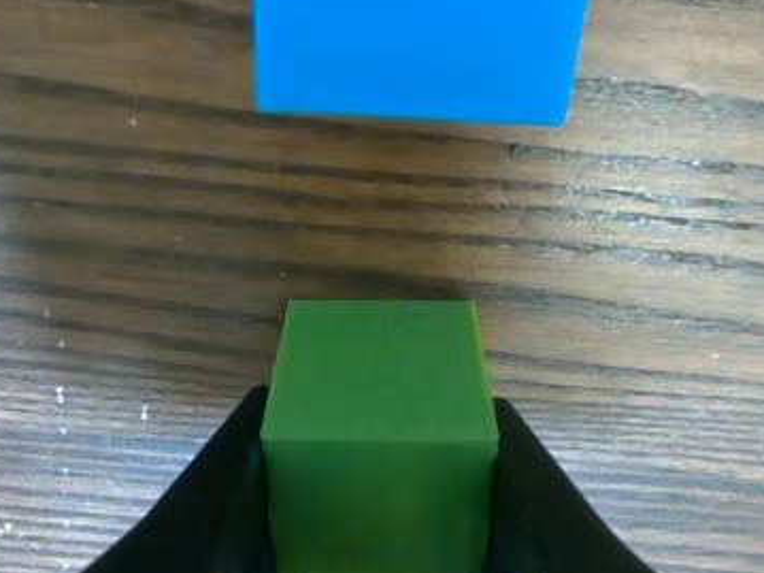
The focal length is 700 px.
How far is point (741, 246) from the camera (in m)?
0.095
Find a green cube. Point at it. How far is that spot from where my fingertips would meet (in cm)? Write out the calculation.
Where the fingertips would meet: at (378, 426), depth ≈ 9.9 cm
Green cube: at (382, 420), depth ≈ 7.8 cm
Forward = object depth − fingertip depth = 7.8 − 9.9 = -2.1 cm
Right of the fingertips ≈ 0.0 cm
Down from the fingertips ≈ -0.7 cm
Straight-line distance = √(forward² + right² + down²) = √((-2.1)² + 0.0² + (-0.7)²) = 2.2 cm
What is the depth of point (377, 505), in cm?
7.9
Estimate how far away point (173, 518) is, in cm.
6.3
